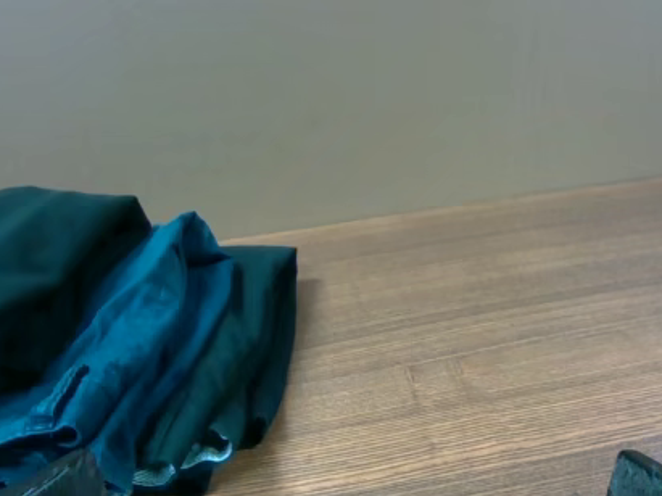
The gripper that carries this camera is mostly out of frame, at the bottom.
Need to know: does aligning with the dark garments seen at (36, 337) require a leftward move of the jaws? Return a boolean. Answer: true
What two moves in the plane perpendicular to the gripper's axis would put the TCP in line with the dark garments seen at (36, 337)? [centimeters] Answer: left: 16.9cm and down: 6.9cm
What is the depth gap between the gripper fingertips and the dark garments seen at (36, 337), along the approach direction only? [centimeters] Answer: ~16.1cm
